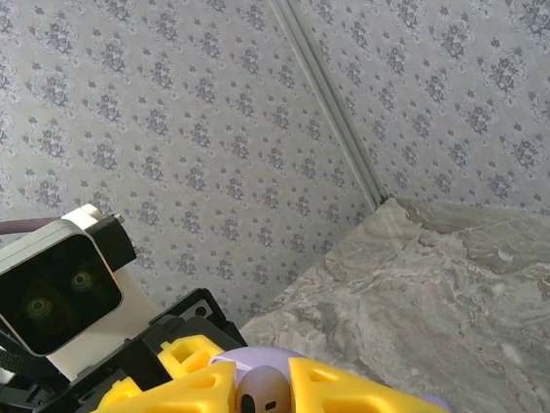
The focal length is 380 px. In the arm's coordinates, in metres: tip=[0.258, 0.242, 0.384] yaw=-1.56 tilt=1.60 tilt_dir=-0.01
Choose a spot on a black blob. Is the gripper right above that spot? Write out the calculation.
Black blob: pixel (247, 403)
Going straight down, the gripper lands: below the image
Gap right in the image ~ 0.001 m
Gap up in the image ~ -0.014 m (as if seen from straight overhead; perspective puts the point's pixel above the landing spot)
Image right, in the arm's axes = (cos(yaw), sin(yaw)) = (cos(-1.56), sin(-1.56)) = (0.011, -1.000)
Image up, in the arm's axes = (-sin(yaw), cos(yaw)) = (1.000, 0.011)
Move = gap right * image right + gap up * image up = 0.001 * (0.011, -1.000) + (-0.014) * (1.000, 0.011) = (-0.014, -0.001) m
Target = tip + move = (0.258, 0.242) + (-0.014, -0.001) = (0.244, 0.241) m
Length of the move = sqrt((-0.014)**2 + (-0.001)**2) = 0.014 m
Lined up (within 0.02 m)? 0.014 < 0.02, so yes
